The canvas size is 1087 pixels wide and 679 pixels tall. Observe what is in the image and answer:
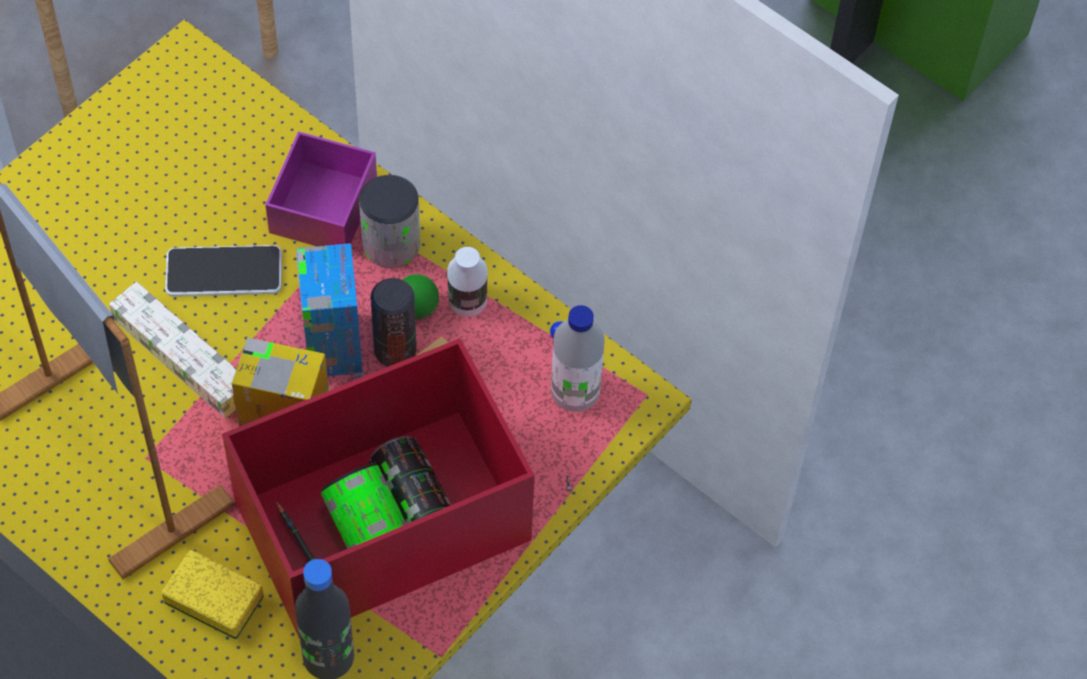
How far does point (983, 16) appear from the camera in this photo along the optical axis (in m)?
4.116

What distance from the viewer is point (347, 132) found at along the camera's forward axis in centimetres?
425.3

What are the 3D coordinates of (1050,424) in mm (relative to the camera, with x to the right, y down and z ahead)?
(852, 143, 3987)

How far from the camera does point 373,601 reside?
2.773 meters

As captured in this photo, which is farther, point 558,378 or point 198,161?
point 198,161

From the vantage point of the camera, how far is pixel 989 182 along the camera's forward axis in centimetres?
423.5

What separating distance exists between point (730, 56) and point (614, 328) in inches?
32.52

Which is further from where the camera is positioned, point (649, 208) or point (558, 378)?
point (649, 208)

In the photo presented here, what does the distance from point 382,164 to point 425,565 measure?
1.273 meters

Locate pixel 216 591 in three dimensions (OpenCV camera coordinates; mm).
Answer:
(-380, 293, 2762)

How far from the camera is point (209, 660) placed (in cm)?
275.0

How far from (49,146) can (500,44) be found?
65.7 centimetres

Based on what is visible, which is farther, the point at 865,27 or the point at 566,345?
the point at 865,27

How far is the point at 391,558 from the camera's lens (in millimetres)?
2697

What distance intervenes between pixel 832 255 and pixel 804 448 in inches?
20.91

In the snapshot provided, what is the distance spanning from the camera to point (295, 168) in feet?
10.107

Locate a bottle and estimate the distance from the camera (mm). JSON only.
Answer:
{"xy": [467, 283], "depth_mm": 2932}

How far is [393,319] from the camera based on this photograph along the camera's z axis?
9.350 feet
